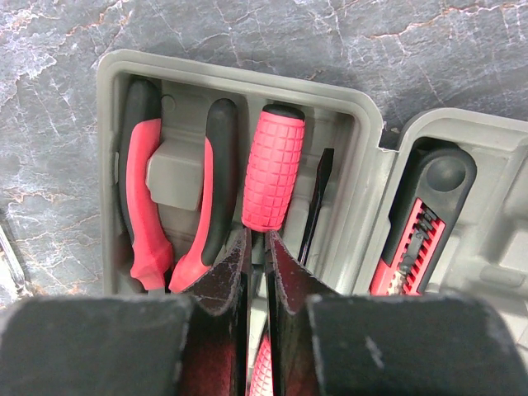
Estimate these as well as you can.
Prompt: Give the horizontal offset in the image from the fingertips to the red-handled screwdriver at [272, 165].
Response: Right 0.6 cm

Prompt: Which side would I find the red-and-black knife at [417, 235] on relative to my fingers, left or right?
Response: Right

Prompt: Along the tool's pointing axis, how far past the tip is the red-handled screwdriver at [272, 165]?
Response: 1.5 cm

